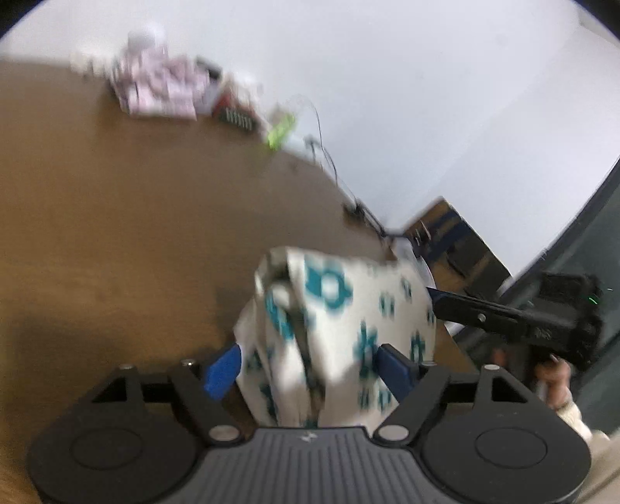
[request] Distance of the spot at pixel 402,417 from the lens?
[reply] Estimated at 6.6 cm.
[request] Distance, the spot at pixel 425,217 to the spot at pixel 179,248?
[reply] Looks like 91.6 cm.
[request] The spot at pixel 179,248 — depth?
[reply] It's about 21.4 cm away.
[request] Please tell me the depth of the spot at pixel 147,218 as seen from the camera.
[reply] The camera is 21.1 cm from the spot at pixel 147,218.
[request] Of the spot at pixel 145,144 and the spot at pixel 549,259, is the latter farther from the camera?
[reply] Yes.
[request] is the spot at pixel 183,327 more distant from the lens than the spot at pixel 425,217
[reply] No.
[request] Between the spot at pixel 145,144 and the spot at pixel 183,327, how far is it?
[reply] Around 25.0 cm, point to point.
